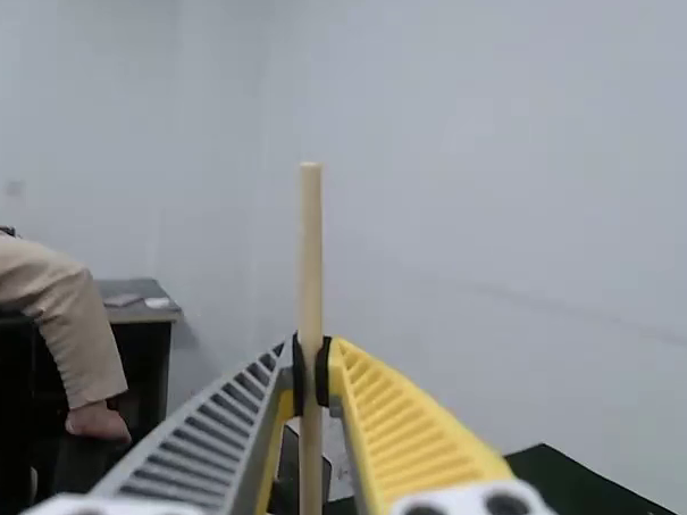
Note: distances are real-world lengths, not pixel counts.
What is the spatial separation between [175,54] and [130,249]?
639 mm

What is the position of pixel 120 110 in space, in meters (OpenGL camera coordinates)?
(-0.702, 0.462, -1.623)

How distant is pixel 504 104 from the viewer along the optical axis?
861mm

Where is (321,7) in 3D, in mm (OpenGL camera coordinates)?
(-54, 627, -1298)

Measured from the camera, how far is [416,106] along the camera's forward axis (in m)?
1.03

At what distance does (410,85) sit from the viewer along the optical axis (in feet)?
3.43

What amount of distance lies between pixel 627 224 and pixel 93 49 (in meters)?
1.58

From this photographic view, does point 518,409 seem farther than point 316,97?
No

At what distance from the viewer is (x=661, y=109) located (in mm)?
662

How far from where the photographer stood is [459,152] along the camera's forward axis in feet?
3.08

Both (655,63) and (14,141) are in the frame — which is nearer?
(655,63)

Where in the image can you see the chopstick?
(311,250)

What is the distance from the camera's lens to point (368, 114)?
1.15 m

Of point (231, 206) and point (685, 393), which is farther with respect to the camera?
point (231, 206)

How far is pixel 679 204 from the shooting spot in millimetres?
642

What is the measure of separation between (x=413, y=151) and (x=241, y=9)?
93.6 centimetres

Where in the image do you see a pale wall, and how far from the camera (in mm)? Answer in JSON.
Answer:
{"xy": [494, 158], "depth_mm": 877}

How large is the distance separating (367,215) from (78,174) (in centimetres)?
101.9

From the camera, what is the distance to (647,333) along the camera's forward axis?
0.67 meters
